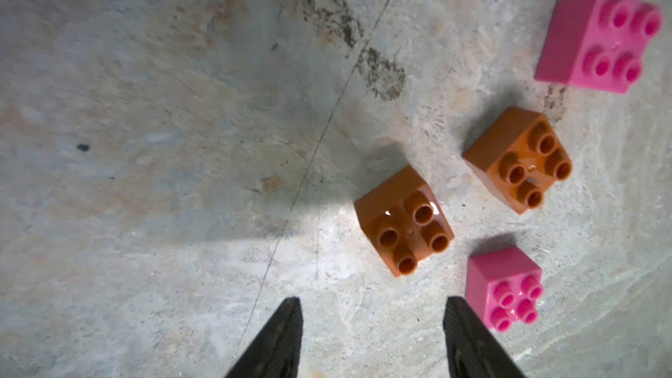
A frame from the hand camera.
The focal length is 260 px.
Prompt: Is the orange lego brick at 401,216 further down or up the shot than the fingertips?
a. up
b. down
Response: a

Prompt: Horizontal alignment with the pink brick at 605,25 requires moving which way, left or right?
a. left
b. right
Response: b

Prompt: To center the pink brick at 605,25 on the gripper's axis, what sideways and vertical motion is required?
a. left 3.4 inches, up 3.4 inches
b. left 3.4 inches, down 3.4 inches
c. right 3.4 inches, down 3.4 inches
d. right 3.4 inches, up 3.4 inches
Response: d

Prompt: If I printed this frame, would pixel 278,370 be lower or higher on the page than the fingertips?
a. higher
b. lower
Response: b

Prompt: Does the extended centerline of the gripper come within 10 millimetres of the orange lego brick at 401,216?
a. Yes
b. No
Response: b

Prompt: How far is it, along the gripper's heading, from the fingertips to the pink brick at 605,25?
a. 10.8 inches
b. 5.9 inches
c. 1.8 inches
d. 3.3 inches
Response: c

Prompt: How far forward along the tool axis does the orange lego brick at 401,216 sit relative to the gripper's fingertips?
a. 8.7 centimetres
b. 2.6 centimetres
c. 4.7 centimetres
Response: b

